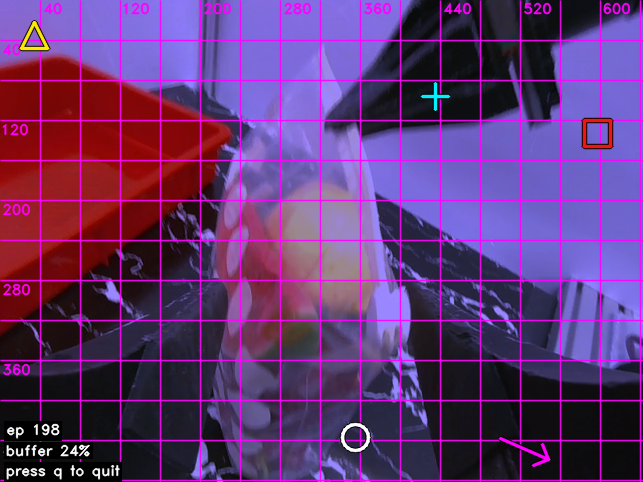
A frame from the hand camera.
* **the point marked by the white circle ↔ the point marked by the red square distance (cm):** 45.1
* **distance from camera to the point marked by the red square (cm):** 47.1
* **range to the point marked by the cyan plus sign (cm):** 17.3
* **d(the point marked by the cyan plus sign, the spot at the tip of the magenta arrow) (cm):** 15.0
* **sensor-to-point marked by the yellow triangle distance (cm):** 51.0
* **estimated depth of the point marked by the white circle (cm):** 32.9
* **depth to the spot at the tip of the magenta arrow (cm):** 6.3
